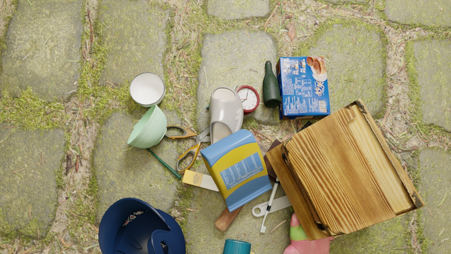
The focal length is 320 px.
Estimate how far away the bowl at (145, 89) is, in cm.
107.8
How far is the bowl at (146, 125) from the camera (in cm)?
102.0
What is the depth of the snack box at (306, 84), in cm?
108.3
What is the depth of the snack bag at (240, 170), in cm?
95.8
